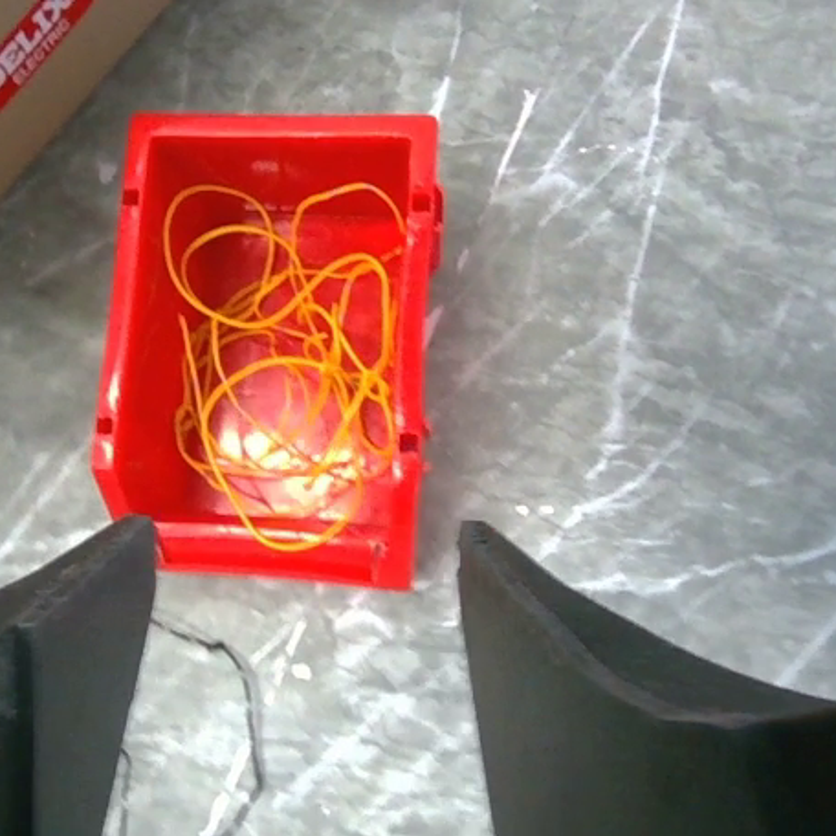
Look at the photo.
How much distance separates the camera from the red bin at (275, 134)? about 29.9cm
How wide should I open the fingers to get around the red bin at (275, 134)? about 11.9cm
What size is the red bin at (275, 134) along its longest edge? about 18.1cm
